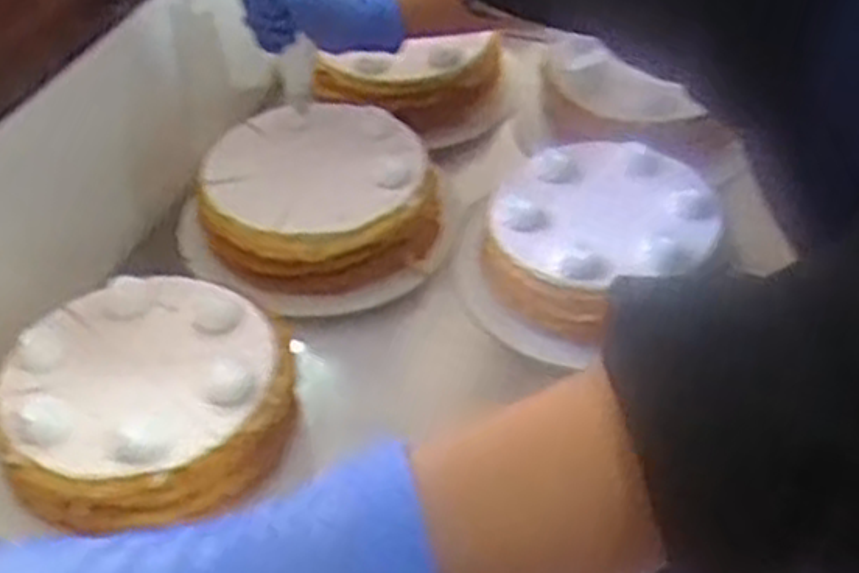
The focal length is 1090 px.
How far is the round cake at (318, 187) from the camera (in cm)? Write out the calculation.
Edges: (195, 199), (440, 199)
Actual size ≈ 18.7 cm
Size in pixels = 440 - 195 = 245 px
Depth = focal length * actual size / size in pixels = 1090 * 18.7 / 245 = 83.2 cm
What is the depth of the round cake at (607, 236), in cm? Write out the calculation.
Edges: (483, 236), (723, 236)
Actual size ≈ 17.1 cm
Size in pixels = 723 - 483 = 240 px
Depth = focal length * actual size / size in pixels = 1090 * 17.1 / 240 = 77.7 cm
